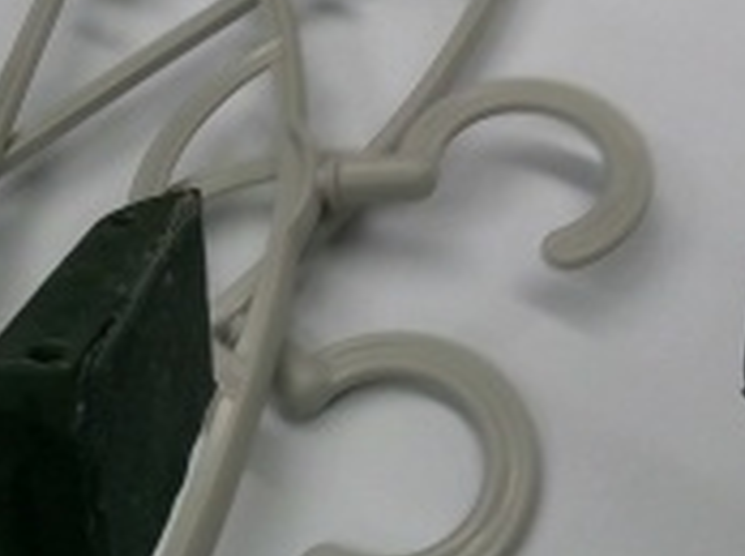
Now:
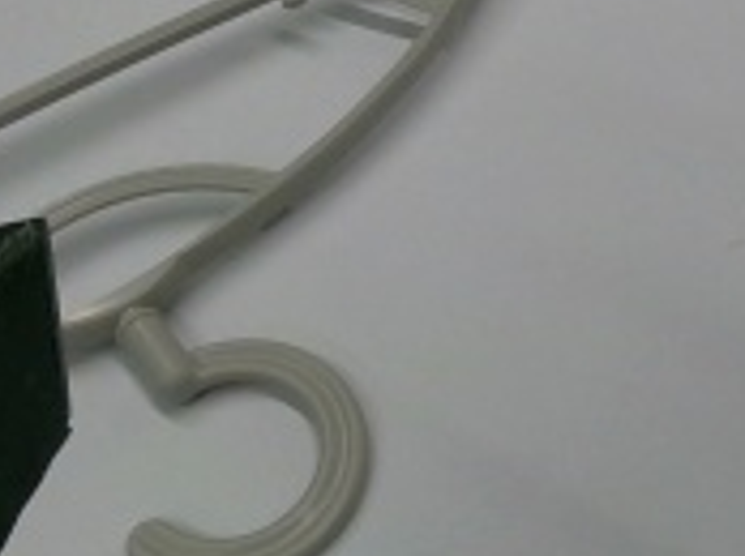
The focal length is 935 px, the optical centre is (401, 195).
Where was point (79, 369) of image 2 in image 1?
hidden
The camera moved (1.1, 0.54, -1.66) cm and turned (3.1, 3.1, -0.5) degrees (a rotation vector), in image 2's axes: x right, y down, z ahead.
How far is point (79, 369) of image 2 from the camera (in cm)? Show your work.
Same point in image 1: hidden, so can't triangulate
Depth by eye ≈ 24.6 cm
